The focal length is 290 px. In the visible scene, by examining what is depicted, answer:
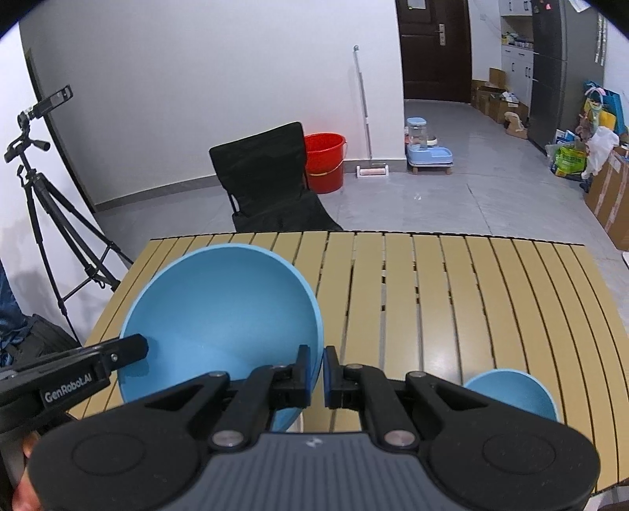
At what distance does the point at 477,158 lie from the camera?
1.816 meters

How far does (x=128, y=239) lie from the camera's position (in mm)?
1805

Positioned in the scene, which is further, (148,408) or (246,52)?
(246,52)

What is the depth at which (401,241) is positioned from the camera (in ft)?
1.899

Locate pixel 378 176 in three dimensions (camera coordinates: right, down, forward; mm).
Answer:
(394, -685, 1734)

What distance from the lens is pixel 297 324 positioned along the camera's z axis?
18.8cm

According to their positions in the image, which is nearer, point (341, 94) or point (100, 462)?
point (100, 462)

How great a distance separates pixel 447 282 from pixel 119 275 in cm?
135.4

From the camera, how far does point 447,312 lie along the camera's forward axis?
1.466ft

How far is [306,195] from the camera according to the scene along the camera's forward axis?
3.782 feet

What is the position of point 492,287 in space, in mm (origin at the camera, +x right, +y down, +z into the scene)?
(319, 5, 463)

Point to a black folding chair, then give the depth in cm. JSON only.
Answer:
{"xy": [267, 177], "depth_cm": 105.9}

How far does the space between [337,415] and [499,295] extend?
347 mm

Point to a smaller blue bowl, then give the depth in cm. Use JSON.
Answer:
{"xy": [511, 393], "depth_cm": 27.4}

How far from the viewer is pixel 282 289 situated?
19.0 centimetres

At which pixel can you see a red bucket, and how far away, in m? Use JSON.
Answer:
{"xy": [324, 161], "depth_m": 1.496}

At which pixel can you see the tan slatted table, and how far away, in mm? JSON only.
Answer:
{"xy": [451, 295], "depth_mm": 468}

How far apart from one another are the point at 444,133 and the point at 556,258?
88.80 inches

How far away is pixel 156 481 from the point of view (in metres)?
0.038

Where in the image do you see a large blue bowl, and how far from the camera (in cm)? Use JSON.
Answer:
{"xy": [220, 307], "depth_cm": 20.3}

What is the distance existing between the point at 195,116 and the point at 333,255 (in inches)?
68.22
